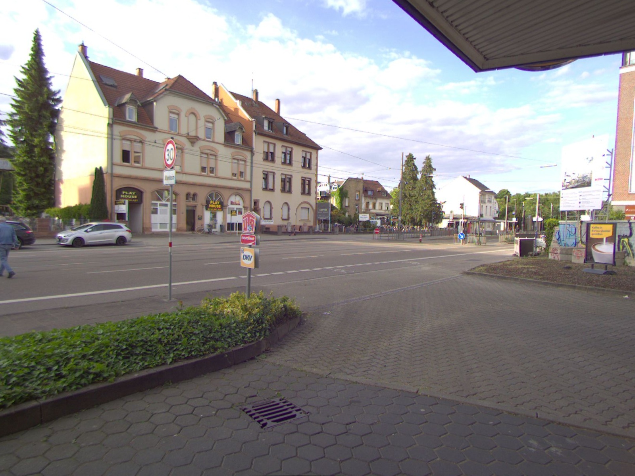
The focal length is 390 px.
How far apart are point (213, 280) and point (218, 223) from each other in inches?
1221

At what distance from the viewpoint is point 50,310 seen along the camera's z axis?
678 centimetres

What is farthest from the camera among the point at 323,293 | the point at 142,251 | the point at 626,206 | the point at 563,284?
the point at 626,206

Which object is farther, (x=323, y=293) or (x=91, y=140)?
(x=91, y=140)

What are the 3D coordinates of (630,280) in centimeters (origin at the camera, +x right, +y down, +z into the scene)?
(775, 102, 1008)

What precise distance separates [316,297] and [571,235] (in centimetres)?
1742

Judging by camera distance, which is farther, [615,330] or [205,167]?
[205,167]

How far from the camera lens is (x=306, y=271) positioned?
14.0m

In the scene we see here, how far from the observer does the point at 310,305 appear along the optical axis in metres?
8.30

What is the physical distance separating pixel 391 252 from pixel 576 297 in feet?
45.1

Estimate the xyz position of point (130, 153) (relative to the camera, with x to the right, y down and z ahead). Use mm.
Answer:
(-16240, -7066, 33286)

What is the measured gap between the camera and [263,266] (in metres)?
14.6

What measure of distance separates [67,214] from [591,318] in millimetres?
37540

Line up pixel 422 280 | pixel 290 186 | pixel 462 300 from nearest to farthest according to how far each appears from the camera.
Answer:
pixel 462 300, pixel 422 280, pixel 290 186

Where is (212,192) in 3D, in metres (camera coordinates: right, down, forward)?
(-11.05, -4.60, 40.45)

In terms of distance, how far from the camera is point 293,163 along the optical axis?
50074 millimetres

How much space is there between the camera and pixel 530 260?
15.4 m

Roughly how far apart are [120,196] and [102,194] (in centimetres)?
182

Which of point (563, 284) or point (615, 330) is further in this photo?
point (563, 284)

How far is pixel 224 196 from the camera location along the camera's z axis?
1636 inches

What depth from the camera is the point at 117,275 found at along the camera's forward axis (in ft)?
37.1

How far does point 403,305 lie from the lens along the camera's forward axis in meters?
8.22

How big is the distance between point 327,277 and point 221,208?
102 feet
